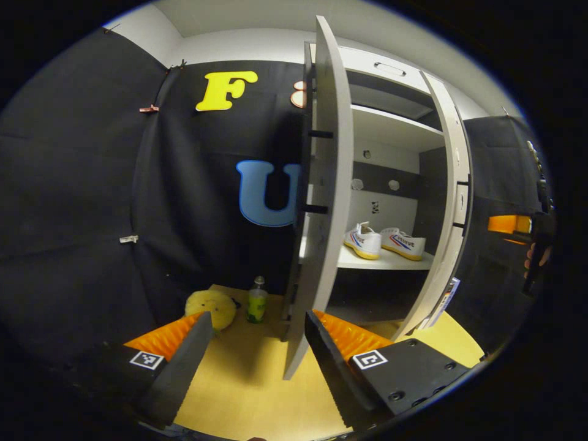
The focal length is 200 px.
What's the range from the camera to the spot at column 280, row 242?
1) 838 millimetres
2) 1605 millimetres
1
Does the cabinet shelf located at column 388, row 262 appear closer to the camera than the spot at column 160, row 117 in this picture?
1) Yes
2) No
1
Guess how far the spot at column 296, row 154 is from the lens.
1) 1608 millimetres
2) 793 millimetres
2
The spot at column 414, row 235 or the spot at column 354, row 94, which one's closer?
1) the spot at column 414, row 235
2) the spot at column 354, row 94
2
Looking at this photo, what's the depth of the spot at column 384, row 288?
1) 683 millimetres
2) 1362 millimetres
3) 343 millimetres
1
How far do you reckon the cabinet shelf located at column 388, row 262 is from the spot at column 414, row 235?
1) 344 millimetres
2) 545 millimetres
1
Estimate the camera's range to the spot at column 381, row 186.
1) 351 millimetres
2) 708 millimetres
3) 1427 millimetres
2
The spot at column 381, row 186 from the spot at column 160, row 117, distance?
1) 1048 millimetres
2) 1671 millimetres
1
